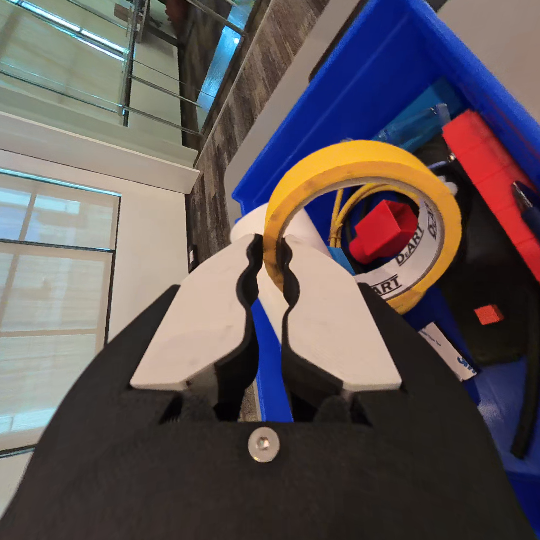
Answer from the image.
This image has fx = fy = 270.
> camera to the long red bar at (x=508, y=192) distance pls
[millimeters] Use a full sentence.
The depth of the long red bar at (x=508, y=192) is 140 mm.
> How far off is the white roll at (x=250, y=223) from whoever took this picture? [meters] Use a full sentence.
Measured from the camera, the white roll at (x=250, y=223) is 0.208 m away.
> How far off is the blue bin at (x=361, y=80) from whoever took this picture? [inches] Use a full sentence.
The camera sees the blue bin at (x=361, y=80) at a depth of 7.7 in.
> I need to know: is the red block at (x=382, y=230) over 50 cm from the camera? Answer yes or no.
No.
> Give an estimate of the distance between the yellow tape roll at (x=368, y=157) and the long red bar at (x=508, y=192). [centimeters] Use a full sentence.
Measured in 3D, the distance from the yellow tape roll at (x=368, y=157) to the long red bar at (x=508, y=192) is 9.3 cm.
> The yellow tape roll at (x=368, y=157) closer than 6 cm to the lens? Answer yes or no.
No.
